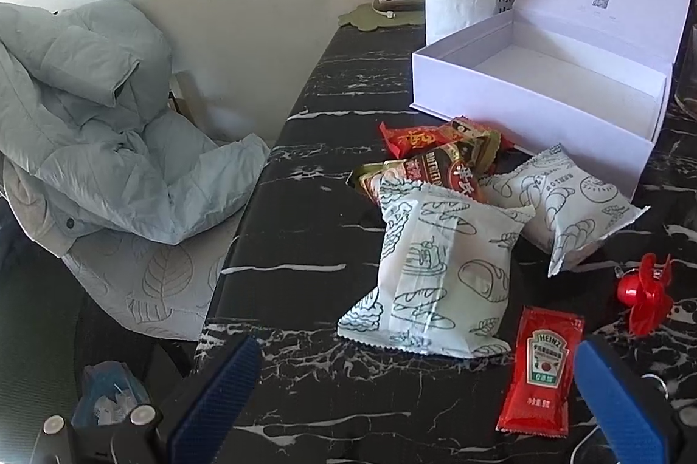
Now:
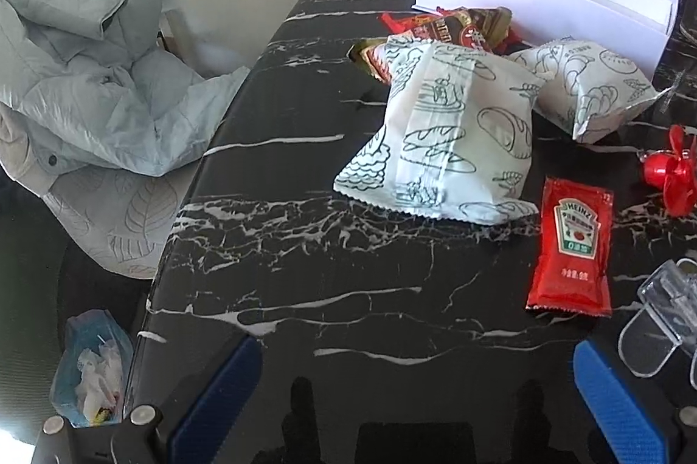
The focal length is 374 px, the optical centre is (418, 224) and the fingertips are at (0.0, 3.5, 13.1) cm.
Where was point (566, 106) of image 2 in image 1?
[546, 238]
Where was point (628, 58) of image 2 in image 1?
[610, 180]
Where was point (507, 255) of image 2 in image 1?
[483, 383]
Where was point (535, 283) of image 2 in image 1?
[505, 409]
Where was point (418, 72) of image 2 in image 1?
[406, 235]
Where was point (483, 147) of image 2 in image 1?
[462, 301]
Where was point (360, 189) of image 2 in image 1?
[359, 331]
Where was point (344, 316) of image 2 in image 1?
[349, 434]
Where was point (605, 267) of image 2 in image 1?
[567, 392]
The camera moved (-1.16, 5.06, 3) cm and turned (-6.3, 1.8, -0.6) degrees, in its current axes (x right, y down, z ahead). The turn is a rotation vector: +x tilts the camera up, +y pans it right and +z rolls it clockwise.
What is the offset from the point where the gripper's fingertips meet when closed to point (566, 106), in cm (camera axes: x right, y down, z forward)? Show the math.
In image 1: (546, 238)
Lens distortion: too large to triangulate
Estimated depth ≈ 18.9 cm
Right of the camera ≈ 8.2 cm
Down from the camera ≈ -6.5 cm
Offset = (right, down, depth) - fingertips = (8.2, -6.5, 18.9) - (0.0, 3.5, 13.1) = (8.2, -10.0, 5.8) cm
Between the fingers? no
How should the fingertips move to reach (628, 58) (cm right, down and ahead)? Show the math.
In image 1: (610, 180)
Lens distortion: too large to triangulate
Estimated depth ≈ 22.6 cm
Right of the camera ≈ 15.6 cm
Down from the camera ≈ -12.4 cm
Offset = (right, down, depth) - fingertips = (15.6, -12.4, 22.6) - (0.0, 3.5, 13.1) = (15.6, -15.9, 9.5) cm
Between the fingers? no
